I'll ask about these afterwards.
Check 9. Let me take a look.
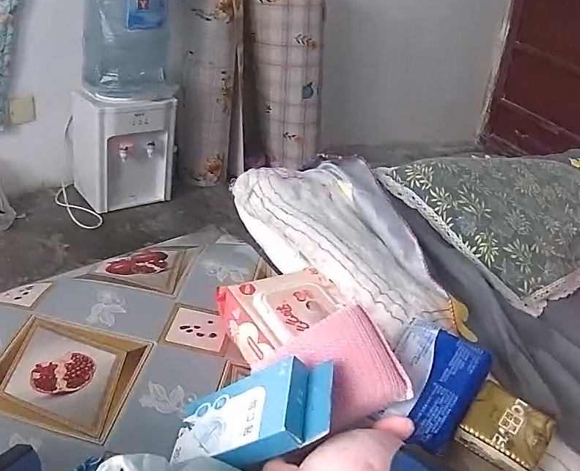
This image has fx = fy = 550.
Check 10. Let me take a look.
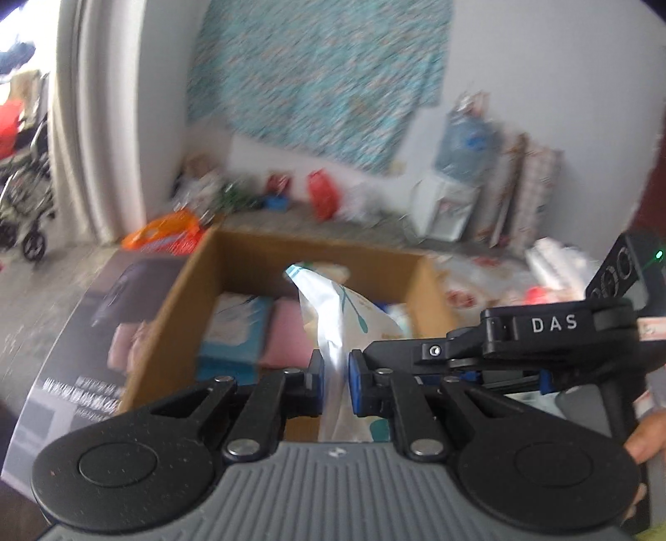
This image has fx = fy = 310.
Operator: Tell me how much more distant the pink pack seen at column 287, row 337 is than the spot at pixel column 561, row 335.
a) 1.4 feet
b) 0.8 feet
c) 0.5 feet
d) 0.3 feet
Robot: b
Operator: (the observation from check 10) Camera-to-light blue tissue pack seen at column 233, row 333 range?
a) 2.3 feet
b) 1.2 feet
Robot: b
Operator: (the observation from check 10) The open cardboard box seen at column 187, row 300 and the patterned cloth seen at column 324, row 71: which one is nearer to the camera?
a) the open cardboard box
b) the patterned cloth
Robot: a
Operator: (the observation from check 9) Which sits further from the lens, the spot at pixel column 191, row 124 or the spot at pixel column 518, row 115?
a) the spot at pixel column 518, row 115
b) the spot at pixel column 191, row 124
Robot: a
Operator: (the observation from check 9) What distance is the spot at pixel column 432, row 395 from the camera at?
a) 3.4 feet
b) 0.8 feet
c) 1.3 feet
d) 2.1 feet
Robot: c
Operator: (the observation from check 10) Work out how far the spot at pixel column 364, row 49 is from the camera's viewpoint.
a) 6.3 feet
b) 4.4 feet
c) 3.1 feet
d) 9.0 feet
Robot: b
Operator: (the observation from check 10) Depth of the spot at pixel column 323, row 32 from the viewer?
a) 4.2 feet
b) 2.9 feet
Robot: a
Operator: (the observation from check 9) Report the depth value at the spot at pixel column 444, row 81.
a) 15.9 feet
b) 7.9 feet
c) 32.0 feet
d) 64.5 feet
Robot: b
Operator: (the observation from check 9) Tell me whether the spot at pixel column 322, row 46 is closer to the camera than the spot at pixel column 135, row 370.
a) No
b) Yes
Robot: a
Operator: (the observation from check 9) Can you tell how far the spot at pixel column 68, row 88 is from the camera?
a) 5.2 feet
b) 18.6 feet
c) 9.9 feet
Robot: a
